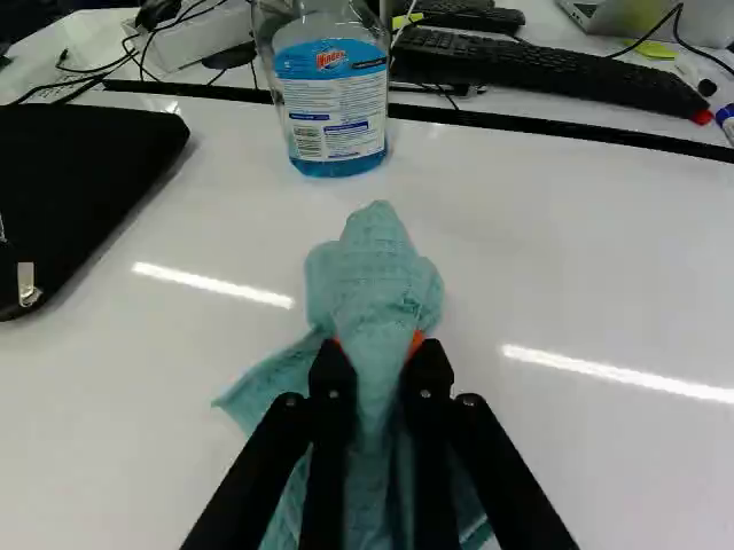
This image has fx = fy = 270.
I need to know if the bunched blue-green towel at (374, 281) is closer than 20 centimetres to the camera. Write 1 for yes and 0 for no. 1
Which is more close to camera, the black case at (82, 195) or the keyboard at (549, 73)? The black case
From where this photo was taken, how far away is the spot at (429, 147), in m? 0.336 metres
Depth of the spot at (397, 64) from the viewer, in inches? 15.7 inches
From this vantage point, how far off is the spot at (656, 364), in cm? 19.9 centimetres
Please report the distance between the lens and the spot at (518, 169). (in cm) 31.5 centimetres
